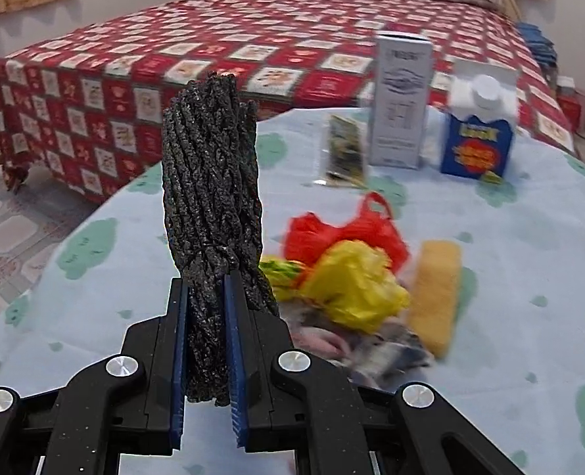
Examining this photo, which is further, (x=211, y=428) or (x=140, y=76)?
(x=140, y=76)

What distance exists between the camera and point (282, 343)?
90mm

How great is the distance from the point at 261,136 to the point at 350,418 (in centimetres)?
39.5

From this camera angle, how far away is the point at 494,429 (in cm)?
19.0

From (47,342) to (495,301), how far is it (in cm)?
29.7

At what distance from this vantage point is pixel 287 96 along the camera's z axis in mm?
616

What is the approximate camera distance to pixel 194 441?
18.4 cm

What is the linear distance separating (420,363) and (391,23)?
112.6cm

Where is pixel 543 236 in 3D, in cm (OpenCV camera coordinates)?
(22.6, 0.7, 31.1)

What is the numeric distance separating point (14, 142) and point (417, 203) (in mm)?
1421

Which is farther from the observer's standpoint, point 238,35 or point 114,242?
point 238,35

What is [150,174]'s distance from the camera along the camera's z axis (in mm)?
370

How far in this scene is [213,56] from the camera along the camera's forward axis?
73.3cm

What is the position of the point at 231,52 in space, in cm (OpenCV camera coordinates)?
(-11.2, -36.5, 74.0)

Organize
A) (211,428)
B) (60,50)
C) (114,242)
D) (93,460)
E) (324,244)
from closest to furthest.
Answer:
1. (93,460)
2. (211,428)
3. (324,244)
4. (114,242)
5. (60,50)

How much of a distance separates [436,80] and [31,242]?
1.29 m

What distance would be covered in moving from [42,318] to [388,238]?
0.747 ft

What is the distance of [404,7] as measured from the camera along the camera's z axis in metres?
1.42

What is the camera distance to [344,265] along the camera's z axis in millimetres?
213

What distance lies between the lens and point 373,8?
53.31 inches

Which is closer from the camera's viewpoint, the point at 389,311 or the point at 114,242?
the point at 389,311

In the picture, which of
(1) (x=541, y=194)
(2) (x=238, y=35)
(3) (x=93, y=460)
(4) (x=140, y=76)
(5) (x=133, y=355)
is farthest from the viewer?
(2) (x=238, y=35)

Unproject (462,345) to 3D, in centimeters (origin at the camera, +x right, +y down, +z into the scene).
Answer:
(11.1, 7.0, 23.7)
